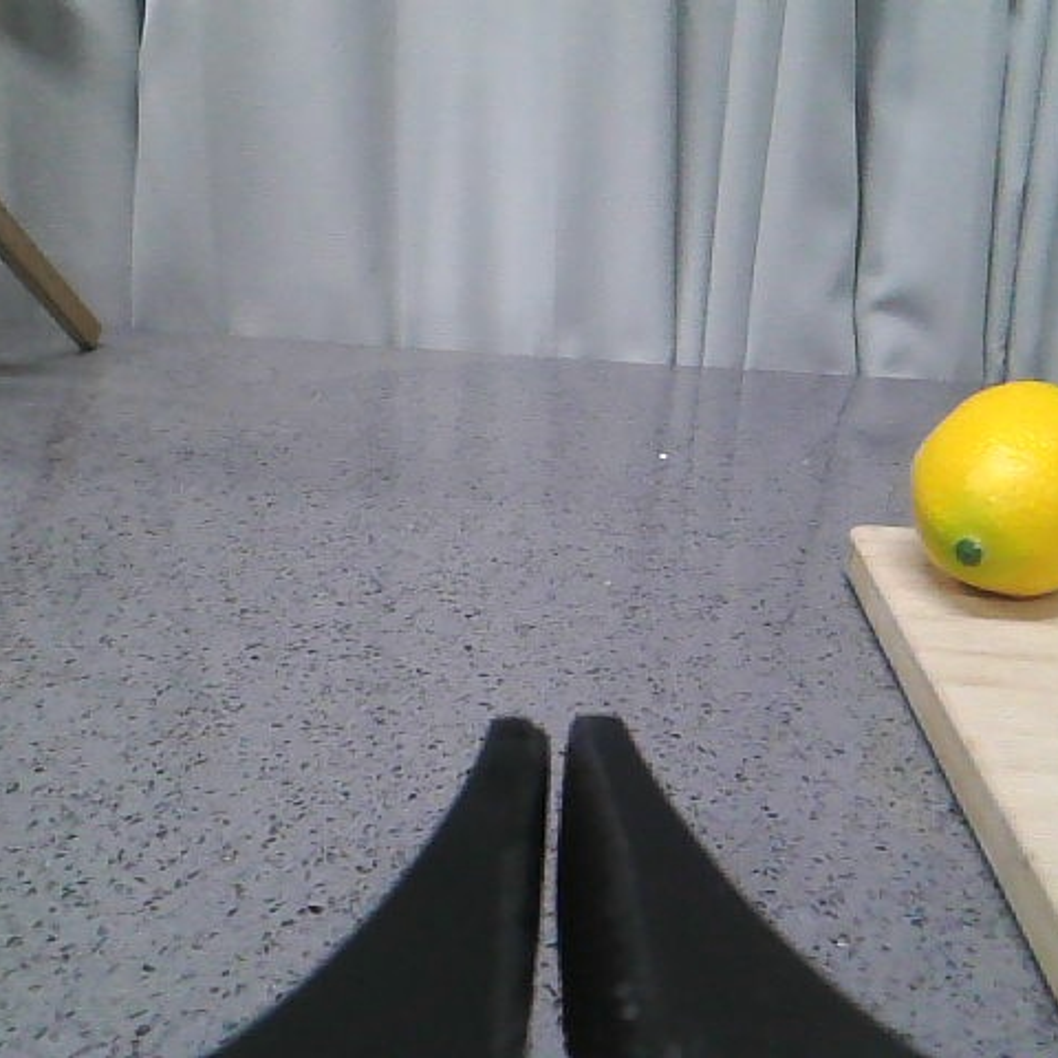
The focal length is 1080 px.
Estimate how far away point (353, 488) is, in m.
0.48
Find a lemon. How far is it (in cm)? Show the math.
Position in the image: (1026, 474)
Opposite edges: (1024, 382), (1024, 596)
Span in the image = 596 - 382 = 214 px
Real span ≈ 7.1 cm
Distance = focal length × real span / span in the image = 1080 × 7.1 / 214 = 35.8 cm
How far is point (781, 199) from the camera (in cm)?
68.9
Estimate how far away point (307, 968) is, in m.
0.22
